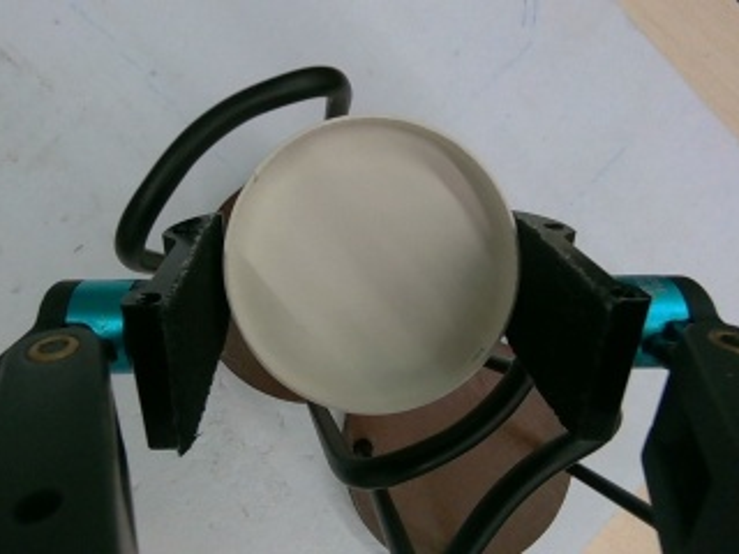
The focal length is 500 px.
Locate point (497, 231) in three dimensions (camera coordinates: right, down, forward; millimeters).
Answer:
(25, -9, 101)

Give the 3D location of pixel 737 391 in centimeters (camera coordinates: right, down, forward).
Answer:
(4.5, 1.4, 6.6)

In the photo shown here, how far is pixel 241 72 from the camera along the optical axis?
0.760ft

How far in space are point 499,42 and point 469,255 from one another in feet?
0.644

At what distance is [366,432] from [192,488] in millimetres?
83

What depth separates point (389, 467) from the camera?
0.345 ft

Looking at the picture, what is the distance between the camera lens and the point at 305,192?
0.098 m

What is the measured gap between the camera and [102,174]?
21.8 centimetres

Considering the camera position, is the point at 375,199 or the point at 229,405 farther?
the point at 229,405

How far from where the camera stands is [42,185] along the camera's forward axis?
0.213 metres

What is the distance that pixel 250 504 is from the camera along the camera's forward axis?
226 mm

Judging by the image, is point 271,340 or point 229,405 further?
point 229,405

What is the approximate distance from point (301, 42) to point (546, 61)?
0.123 m

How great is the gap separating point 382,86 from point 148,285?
19.4 cm

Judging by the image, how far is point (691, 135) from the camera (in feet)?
0.894

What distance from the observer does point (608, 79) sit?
0.265m

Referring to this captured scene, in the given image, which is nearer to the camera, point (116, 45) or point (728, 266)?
point (116, 45)

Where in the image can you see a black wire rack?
(435,460)
